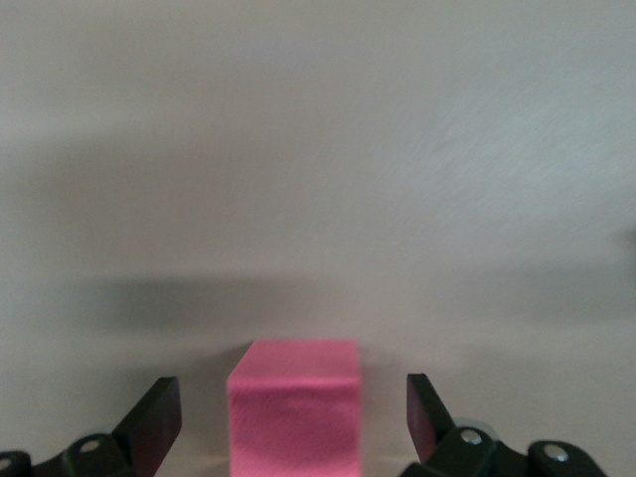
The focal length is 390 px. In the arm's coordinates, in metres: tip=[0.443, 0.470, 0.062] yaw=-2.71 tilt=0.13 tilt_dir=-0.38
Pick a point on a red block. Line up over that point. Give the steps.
Red block: at (293, 412)
Where the gripper would land: (295, 379)
Gap right in the picture ≈ -0.001 m
Gap up in the picture ≈ -0.014 m
Picture right, in the arm's axes = (cos(yaw), sin(yaw)) = (cos(-2.71), sin(-2.71)) = (-0.908, -0.418)
Picture up, in the arm's axes = (-sin(yaw), cos(yaw)) = (0.418, -0.908)
Move = gap right · picture right + gap up · picture up = -0.001 · (-0.908, -0.418) + (-0.014) · (0.418, -0.908) = (-0.005, 0.013) m
Target = tip + move = (0.443, 0.470) + (-0.005, 0.013) = (0.438, 0.483) m
Distance to move = √((-0.005)² + 0.013²) = 0.014 m
Already lined up (within 0.02 m)? 0.014 < 0.02, so yes
